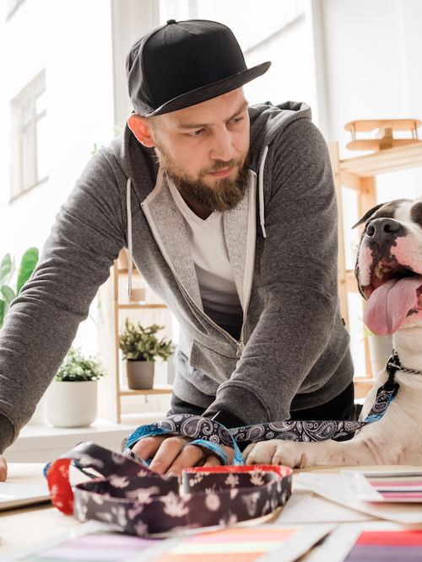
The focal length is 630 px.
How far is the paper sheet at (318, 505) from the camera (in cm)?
53.7
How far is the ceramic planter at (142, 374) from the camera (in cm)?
268.0
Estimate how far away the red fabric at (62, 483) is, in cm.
60.3
